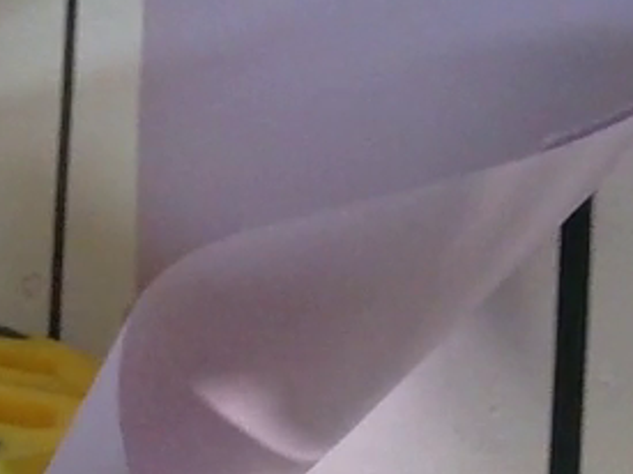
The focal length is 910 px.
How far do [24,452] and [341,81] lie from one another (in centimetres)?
6.7

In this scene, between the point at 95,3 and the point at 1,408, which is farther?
the point at 95,3

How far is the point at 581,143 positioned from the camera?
0.357 ft

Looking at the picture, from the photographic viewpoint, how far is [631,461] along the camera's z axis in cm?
10.0

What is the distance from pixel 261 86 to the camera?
142mm

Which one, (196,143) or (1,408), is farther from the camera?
(196,143)

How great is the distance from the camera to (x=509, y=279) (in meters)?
0.112

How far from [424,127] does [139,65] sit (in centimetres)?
6.1

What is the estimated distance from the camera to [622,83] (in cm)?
10.7

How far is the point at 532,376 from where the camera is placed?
0.356ft

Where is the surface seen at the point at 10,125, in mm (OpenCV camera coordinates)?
(-63, -23, 185)

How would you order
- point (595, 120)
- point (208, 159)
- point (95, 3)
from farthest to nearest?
point (95, 3)
point (208, 159)
point (595, 120)

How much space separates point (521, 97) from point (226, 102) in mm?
50

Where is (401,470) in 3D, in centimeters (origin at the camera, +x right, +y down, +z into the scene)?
(1.1, 3.1, 11.7)

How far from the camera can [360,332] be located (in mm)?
122

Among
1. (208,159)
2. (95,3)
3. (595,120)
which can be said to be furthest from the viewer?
(95,3)

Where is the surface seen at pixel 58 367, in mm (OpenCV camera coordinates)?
(-41, 20, 139)

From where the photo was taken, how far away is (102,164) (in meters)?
0.164

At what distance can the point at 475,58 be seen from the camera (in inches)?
4.69

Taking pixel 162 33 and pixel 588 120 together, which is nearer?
pixel 588 120
